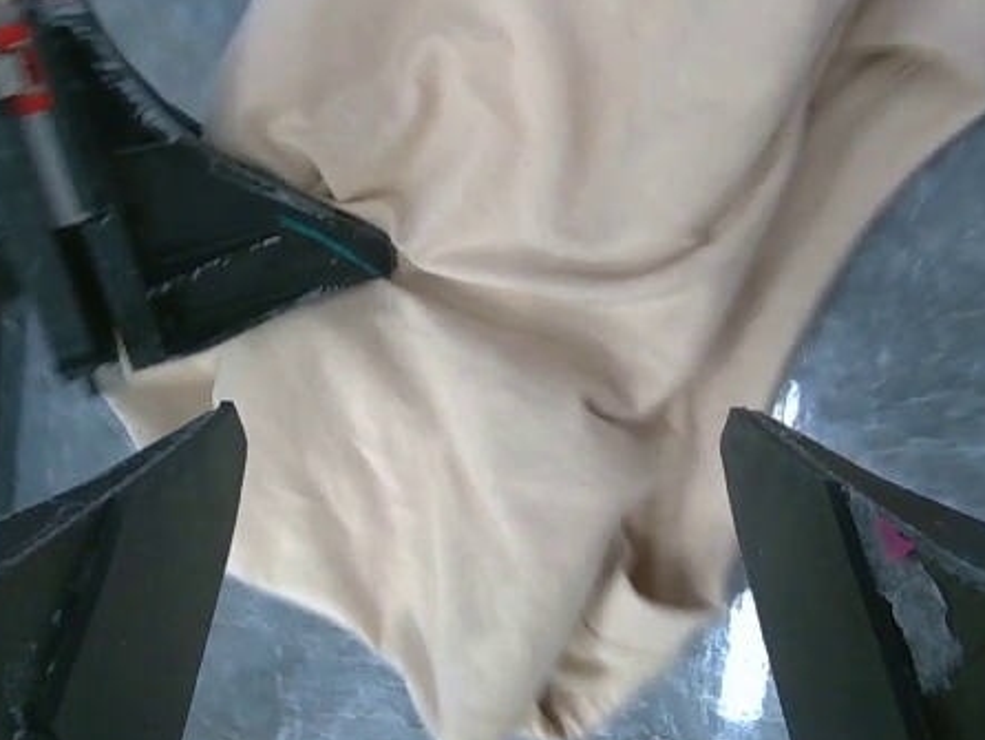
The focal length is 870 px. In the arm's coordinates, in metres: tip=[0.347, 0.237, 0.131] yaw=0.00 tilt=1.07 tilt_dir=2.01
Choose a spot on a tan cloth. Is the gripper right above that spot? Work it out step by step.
Tan cloth: at (621, 60)
Going straight down, the gripper lands at: (750, 399)
Gap right in the image ≈ -0.019 m
Gap up in the image ≈ 0.093 m
Image right, in the arm's axes = (cos(yaw), sin(yaw)) = (cos(0.00), sin(0.00)) = (1.000, 0.000)
Image up, in the arm's axes = (-sin(yaw), cos(yaw)) = (0.000, 1.000)
Move = gap right · image right + gap up · image up = -0.019 · (1.000, 0.000) + 0.093 · (0.000, 1.000) = (-0.019, 0.093) m
New position = tip + move = (0.347, 0.237) + (-0.019, 0.093) = (0.328, 0.330) m
Length of the move = √((-0.019)² + 0.093²) = 0.095 m
Lined up (within 0.02 m)? 0.095 ≥ 0.02, so no
